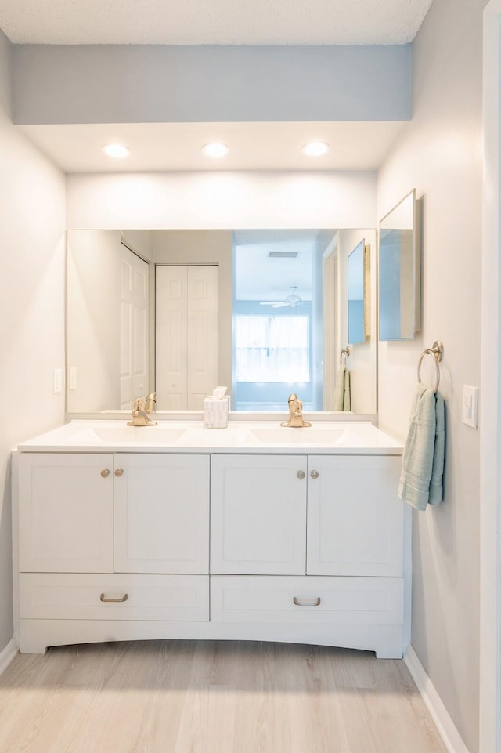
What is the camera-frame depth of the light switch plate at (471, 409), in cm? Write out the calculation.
Edges: (470, 385), (469, 427)
True size parallel to the image plane ≈ 11.8 cm
Size in the image = √((470 - 469)² + (427 - 385)²) = 42 px
Focal length ≈ 490 px
Distance from the camera = focal length × true size / size in the image = 490 × 11.8 / 42 = 137.7 cm
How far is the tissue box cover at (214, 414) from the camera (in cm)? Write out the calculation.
Edges: (213, 397), (213, 428)
True size parallel to the image plane ≈ 15.4 cm
Size in the image = 428 - 397 = 31 px
Distance from the camera = focal length × true size / size in the image = 490 × 15.4 / 31 = 243.4 cm
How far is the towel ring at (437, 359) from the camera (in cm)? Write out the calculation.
Edges: (441, 342), (435, 392)
True size parallel to the image plane ≈ 16.8 cm
Size in the image = √((441 - 435)² + (392 - 342)²) = 50 px
Distance from the camera = focal length × true size / size in the image = 490 × 16.8 / 50 = 164.6 cm
